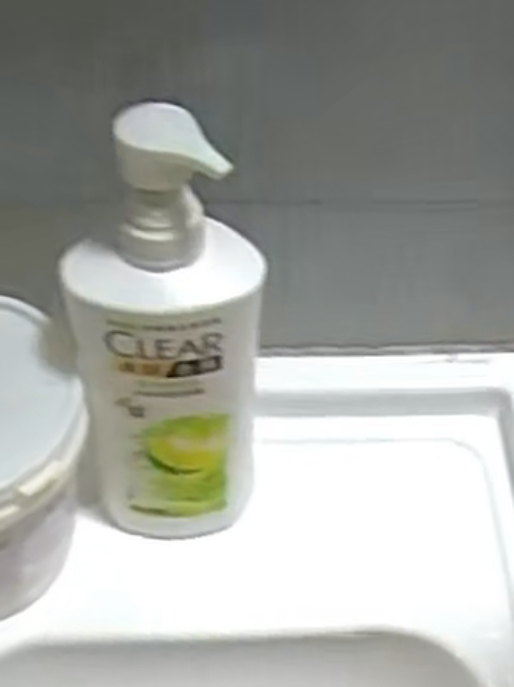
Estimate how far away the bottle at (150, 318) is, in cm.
52.1
